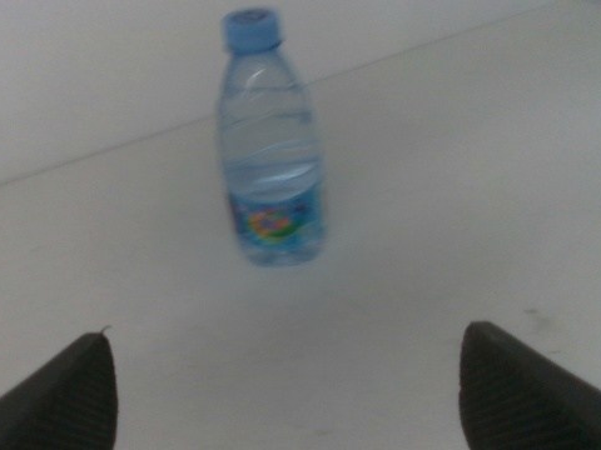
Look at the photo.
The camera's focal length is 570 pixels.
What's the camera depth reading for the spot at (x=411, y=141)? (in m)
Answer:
0.493 m
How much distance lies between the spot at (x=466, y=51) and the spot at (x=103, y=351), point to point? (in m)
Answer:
0.604 m
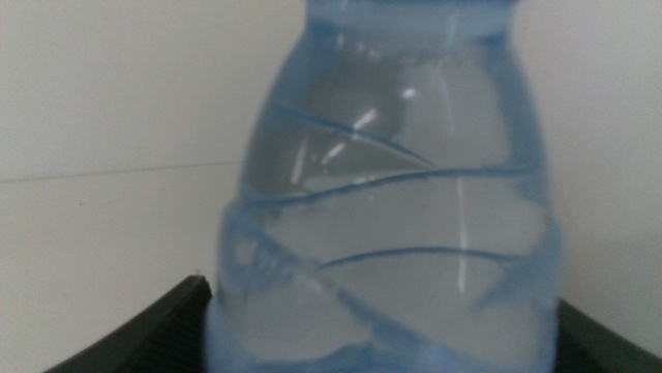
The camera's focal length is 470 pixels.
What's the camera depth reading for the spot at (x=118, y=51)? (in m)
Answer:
0.290 m
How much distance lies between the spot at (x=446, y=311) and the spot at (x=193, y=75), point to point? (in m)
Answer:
0.218 m
